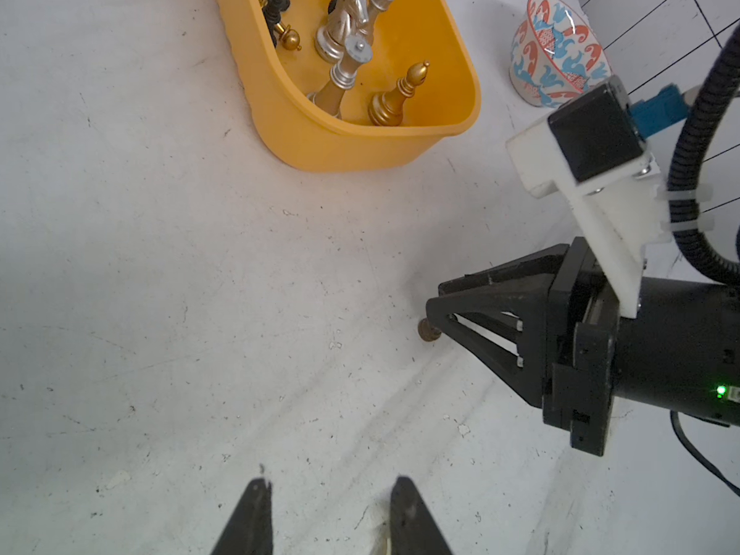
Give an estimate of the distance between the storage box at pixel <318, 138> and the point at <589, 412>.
Best guess: 18.3 cm.
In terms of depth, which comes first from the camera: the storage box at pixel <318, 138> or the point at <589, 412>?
That would be the point at <589, 412>.
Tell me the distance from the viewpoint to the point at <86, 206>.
It's 19.6 cm away.
